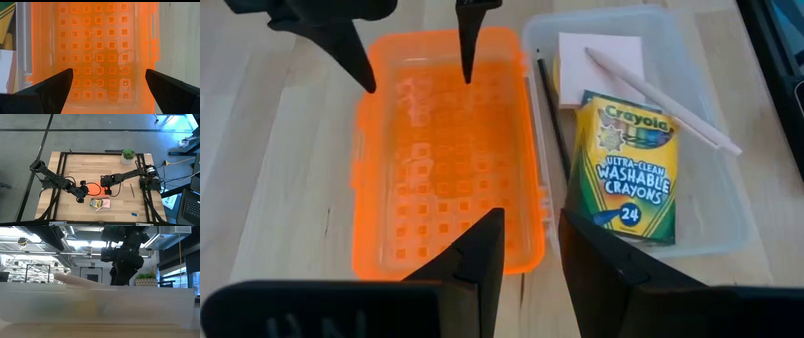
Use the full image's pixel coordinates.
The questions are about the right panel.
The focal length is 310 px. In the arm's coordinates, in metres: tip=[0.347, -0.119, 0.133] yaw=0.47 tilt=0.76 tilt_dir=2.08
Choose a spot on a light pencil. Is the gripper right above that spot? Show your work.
Light pencil: at (663, 97)
Going straight down, the gripper lands at: (526, 266)
Offset right in the picture ≈ 0.109 m
Offset up in the picture ≈ 0.121 m
Picture right, in the arm's axes = (cos(yaw), sin(yaw)) = (cos(0.47), sin(0.47)) = (0.892, 0.453)
Picture up, in the arm's axes = (-sin(yaw), cos(yaw)) = (-0.453, 0.892)
Move = offset right × picture right + offset up × picture up = 0.109 × (0.892, 0.453) + 0.121 × (-0.453, 0.892) = (0.042, 0.157) m
Goal = tip + move = (0.347, -0.119) + (0.042, 0.157) = (0.389, 0.038) m
Length of the move = √(0.042² + 0.157²) = 0.163 m
Lined up (within 0.02 m)? 0.163 ≥ 0.02, so no
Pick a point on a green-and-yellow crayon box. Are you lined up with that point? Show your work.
Green-and-yellow crayon box: at (628, 163)
Going straight down, the gripper lands at: (526, 266)
Offset right in the picture ≈ 0.074 m
Offset up in the picture ≈ 0.064 m
Picture right, in the arm's axes = (cos(yaw), sin(yaw)) = (cos(0.47), sin(0.47)) = (0.892, 0.453)
Picture up, in the arm's axes = (-sin(yaw), cos(yaw)) = (-0.453, 0.892)
Move = offset right × picture right + offset up × picture up = 0.074 × (0.892, 0.453) + 0.064 × (-0.453, 0.892) = (0.037, 0.091) m
Goal = tip + move = (0.347, -0.119) + (0.037, 0.091) = (0.384, -0.028) m
Length of the move = √(0.037² + 0.091²) = 0.098 m
Lined up (within 0.02 m)? 0.098 ≥ 0.02, so no
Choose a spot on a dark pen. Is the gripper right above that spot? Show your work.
Dark pen: at (551, 114)
Going straight down, the gripper lands at: (526, 266)
Offset right in the picture ≈ 0.027 m
Offset up in the picture ≈ 0.130 m
Picture right, in the arm's axes = (cos(yaw), sin(yaw)) = (cos(0.47), sin(0.47)) = (0.892, 0.453)
Picture up, in the arm's axes = (-sin(yaw), cos(yaw)) = (-0.453, 0.892)
Move = offset right × picture right + offset up × picture up = 0.027 × (0.892, 0.453) + 0.130 × (-0.453, 0.892) = (-0.035, 0.128) m
Goal = tip + move = (0.347, -0.119) + (-0.035, 0.128) = (0.312, 0.009) m
Length of the move = √((-0.035)² + 0.128²) = 0.133 m
Lined up (within 0.02 m)? 0.133 ≥ 0.02, so no
